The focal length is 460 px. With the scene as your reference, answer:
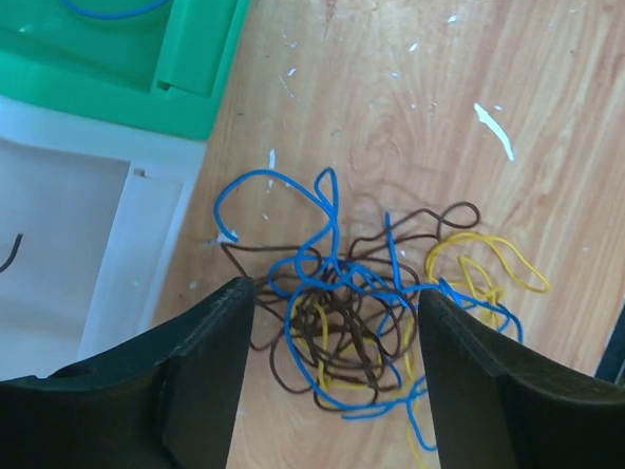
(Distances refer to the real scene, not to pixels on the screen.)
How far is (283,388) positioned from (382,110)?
0.148m

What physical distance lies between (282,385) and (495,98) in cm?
17.7

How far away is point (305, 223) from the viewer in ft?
0.709

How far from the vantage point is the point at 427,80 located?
0.204m

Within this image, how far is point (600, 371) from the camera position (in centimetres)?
26.9

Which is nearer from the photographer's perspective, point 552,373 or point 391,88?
point 552,373

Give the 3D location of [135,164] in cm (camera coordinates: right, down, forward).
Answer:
(-5.8, -2.3, 15.4)

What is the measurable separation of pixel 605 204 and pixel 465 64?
4.29 inches

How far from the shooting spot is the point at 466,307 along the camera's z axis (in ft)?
0.773

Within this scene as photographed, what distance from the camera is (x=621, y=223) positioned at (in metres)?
0.236

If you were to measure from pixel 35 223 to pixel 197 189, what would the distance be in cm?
6.9

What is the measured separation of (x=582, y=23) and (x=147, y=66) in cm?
19.5

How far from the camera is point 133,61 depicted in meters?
0.186

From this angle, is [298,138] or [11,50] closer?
[11,50]

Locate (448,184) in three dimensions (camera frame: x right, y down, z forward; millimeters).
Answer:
(66, -24, 219)

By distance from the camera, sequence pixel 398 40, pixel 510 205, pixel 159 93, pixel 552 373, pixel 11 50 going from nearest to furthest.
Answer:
1. pixel 552 373
2. pixel 11 50
3. pixel 159 93
4. pixel 398 40
5. pixel 510 205

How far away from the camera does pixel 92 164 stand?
0.193 metres

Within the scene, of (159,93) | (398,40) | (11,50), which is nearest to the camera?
(11,50)

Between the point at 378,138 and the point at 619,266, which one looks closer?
the point at 378,138

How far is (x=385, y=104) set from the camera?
0.672 feet

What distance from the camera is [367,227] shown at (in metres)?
0.220

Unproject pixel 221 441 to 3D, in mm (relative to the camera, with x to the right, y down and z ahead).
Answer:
(-22, 51, 113)

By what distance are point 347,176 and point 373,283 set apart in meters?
0.055
